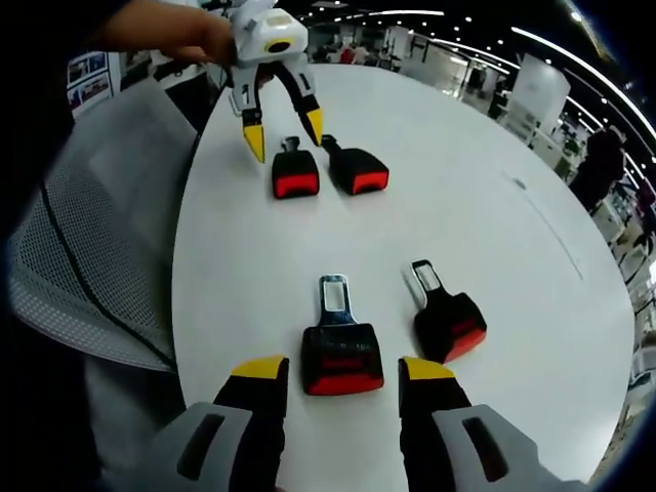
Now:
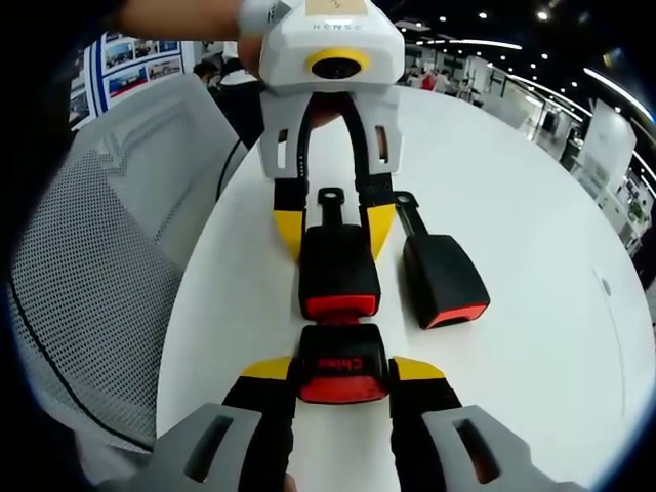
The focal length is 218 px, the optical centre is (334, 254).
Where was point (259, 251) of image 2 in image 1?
[234, 181]
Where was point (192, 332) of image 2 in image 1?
[196, 237]
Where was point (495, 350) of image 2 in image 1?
[409, 206]
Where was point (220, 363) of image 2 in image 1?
[223, 244]
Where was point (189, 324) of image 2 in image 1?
[192, 234]
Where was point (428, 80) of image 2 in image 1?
[347, 54]
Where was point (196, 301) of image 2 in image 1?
[195, 219]
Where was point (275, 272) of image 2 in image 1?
[248, 188]
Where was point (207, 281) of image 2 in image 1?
[200, 206]
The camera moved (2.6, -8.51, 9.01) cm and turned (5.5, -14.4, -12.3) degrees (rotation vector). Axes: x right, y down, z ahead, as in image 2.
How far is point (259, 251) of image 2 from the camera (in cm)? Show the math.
Same point in image 1: (234, 181)
Lens distortion: too large to triangulate
Estimated depth ≈ 19.0 cm
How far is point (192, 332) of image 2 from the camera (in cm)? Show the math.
Same point in image 1: (196, 237)
Lens distortion: too large to triangulate
Estimated depth ≈ 13.9 cm
